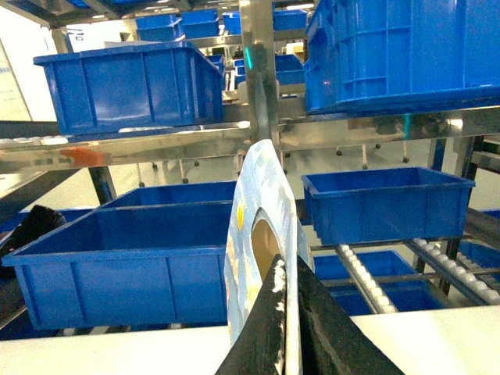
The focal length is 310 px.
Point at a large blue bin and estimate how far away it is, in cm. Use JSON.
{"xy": [106, 90], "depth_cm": 69.5}
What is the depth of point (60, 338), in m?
0.560
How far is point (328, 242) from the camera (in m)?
0.984
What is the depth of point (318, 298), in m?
0.075
